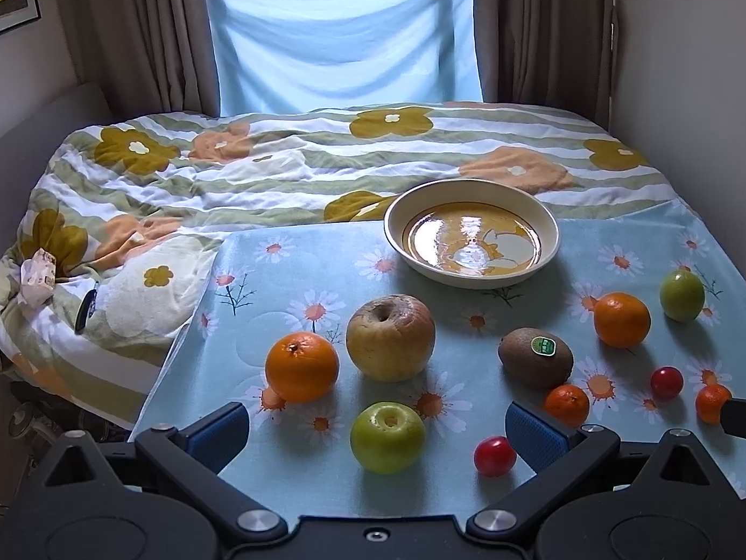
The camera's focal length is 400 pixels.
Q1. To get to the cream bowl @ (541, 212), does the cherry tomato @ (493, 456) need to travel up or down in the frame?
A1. up

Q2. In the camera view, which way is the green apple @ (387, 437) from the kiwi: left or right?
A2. left

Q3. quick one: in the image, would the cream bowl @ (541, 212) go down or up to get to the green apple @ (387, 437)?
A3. down

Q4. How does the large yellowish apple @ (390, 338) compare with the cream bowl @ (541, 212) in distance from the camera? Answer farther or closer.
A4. closer

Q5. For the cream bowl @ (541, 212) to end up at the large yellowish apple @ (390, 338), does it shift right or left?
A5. left

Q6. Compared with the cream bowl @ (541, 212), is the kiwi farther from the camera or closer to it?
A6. closer

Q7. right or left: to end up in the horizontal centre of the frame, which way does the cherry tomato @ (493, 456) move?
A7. left

